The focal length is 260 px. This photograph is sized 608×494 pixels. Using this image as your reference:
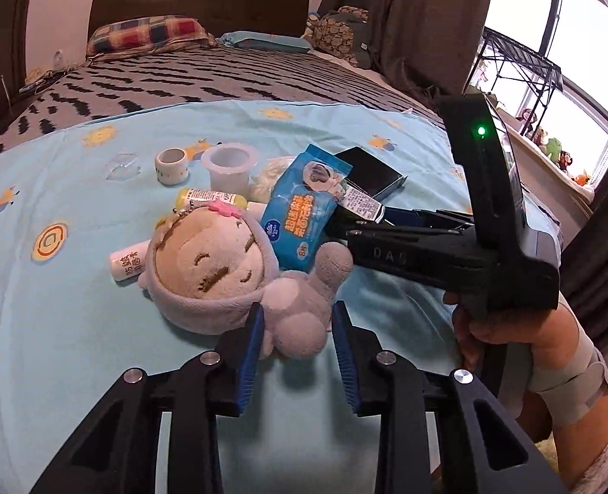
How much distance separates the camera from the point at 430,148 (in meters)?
0.445

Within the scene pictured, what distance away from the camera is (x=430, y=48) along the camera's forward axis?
86.9cm

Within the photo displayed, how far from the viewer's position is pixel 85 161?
0.726 feet

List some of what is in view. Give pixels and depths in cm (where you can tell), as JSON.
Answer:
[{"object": "plush doll", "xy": [231, 276], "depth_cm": 12.5}, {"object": "dark wooden headboard", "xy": [199, 3]}, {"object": "bright window", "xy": [572, 57]}]

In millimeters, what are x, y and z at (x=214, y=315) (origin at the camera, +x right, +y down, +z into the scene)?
(-43, 33, 118)

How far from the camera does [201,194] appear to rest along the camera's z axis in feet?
0.602

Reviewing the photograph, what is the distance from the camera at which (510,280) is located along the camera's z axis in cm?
9.5

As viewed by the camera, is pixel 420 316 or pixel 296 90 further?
pixel 296 90

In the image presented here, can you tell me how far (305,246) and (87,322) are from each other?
15.7cm

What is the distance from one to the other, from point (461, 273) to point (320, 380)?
0.095 m

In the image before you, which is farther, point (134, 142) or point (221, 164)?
point (134, 142)

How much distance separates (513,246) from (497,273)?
0.050 ft

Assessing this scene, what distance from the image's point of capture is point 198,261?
117 millimetres

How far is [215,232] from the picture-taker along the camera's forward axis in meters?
0.125

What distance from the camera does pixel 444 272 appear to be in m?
0.108

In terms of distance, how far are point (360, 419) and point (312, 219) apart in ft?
0.429

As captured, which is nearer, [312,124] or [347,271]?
[347,271]

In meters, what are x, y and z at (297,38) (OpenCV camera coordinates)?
(-0.035, -1.282, 1.221)
